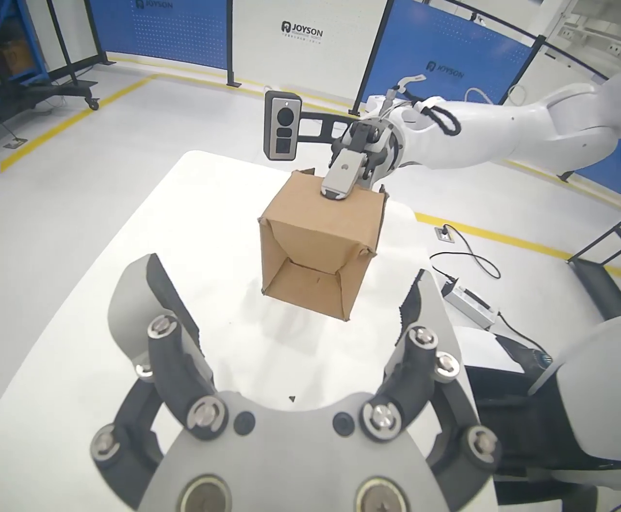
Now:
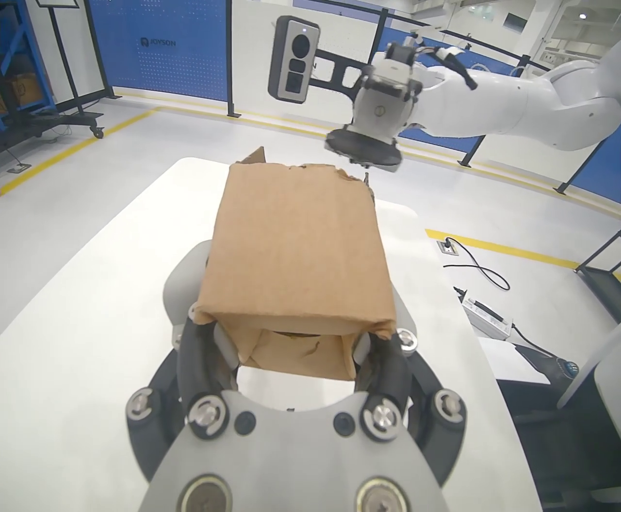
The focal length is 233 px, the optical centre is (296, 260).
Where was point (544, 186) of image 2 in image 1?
[548, 173]
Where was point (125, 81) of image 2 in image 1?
[119, 45]
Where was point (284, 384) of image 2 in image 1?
[287, 376]
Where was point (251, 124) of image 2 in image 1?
[252, 95]
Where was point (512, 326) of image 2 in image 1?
[498, 314]
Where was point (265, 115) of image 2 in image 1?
[266, 85]
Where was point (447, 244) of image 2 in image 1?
[444, 231]
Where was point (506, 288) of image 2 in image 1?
[497, 276]
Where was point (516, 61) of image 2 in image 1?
[531, 40]
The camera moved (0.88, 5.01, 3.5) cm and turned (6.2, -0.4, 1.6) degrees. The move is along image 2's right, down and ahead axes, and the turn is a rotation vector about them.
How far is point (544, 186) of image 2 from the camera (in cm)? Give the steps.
Same point in image 1: (548, 173)
Lens distortion: too large to triangulate
Depth by eye: about 276.0 cm
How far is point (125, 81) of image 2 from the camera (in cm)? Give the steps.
Same point in image 1: (119, 45)
Lens distortion: too large to triangulate
Depth by eye: about 254.5 cm
